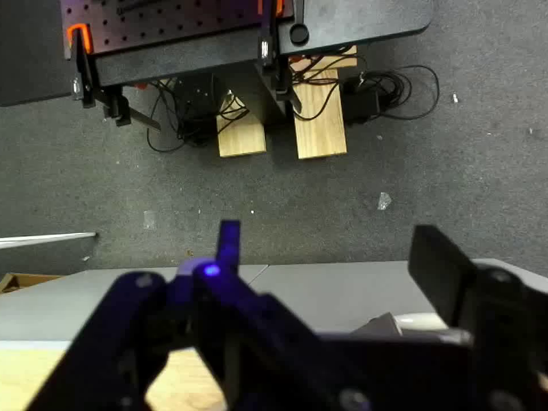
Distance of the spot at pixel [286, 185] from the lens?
~49.2 inches
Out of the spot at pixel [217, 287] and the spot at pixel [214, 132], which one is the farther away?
The spot at pixel [214, 132]
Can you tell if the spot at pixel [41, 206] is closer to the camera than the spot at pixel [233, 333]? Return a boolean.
False
